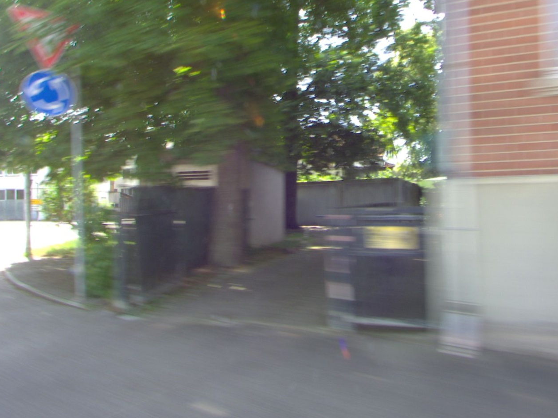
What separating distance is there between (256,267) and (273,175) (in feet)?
17.9

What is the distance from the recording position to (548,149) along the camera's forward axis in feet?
12.1

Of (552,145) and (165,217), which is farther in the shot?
(165,217)

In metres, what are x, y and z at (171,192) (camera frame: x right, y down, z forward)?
(-1.66, -0.25, 6.79)

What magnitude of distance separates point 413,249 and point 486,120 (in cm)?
133

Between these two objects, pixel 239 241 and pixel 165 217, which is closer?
pixel 165 217

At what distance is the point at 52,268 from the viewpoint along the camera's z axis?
28.6ft

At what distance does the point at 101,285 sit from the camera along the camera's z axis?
21.0 ft

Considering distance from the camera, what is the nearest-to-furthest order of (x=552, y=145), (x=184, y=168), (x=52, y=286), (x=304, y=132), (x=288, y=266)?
(x=552, y=145)
(x=52, y=286)
(x=288, y=266)
(x=184, y=168)
(x=304, y=132)

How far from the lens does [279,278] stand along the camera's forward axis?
23.2ft

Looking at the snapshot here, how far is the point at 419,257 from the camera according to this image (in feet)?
13.8

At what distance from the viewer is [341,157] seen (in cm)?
1603

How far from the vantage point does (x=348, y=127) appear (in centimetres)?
1721

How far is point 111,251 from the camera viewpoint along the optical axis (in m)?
6.48

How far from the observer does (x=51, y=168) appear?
875cm

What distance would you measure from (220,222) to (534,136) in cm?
533

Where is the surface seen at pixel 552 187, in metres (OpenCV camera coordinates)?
(2.31, -0.17, 3.59)

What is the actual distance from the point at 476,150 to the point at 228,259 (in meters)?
4.86

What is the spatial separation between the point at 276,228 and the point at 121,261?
791 cm

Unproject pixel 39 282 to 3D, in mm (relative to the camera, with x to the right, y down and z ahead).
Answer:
(-4008, 1180, 7464)

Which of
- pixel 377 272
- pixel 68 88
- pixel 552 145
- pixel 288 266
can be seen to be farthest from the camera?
pixel 288 266

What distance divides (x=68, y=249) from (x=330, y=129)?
8.89 metres

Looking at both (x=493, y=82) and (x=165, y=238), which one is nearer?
(x=493, y=82)
